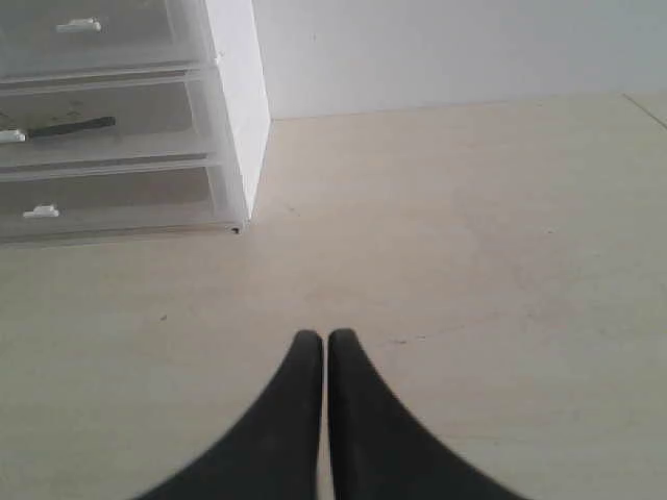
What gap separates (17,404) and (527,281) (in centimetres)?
36.3

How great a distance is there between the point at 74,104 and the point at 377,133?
0.333 meters

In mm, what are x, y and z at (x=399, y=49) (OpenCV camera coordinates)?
(82, -215, 620)

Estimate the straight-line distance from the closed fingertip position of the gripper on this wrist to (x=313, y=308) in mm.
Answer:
264

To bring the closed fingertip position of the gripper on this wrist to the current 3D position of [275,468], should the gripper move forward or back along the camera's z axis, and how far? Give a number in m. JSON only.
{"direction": "back", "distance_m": 0.055}

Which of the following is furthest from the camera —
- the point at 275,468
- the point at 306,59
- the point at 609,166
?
the point at 306,59

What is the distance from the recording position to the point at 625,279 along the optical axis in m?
0.385

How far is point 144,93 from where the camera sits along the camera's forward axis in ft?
1.341

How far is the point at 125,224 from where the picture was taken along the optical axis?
0.477 meters

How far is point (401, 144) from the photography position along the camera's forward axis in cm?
59.1

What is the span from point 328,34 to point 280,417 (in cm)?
59.0

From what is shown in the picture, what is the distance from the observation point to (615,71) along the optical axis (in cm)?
63.9

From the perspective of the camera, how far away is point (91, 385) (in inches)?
13.42

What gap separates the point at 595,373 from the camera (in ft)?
1.050

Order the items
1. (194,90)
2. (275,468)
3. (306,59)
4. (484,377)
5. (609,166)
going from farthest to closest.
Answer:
(306,59)
(609,166)
(194,90)
(484,377)
(275,468)

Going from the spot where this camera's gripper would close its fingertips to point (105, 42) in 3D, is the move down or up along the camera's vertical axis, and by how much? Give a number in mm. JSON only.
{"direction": "up", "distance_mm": 170}

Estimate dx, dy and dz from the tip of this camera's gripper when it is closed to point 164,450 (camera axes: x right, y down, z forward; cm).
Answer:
(-9.6, 9.6, 17.9)

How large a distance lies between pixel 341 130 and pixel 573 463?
44.9 centimetres

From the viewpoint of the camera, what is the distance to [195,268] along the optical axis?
433 millimetres

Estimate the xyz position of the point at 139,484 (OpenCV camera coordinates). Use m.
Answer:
(-0.105, 0.140, 0.284)

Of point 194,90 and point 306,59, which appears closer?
point 194,90

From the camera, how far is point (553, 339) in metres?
0.344

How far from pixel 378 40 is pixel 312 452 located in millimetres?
602

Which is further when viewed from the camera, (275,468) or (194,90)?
(194,90)

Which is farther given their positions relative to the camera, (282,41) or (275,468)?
(282,41)

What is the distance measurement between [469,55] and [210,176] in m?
0.364

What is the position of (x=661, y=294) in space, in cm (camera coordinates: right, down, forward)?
(23.4, 4.7, 36.9)
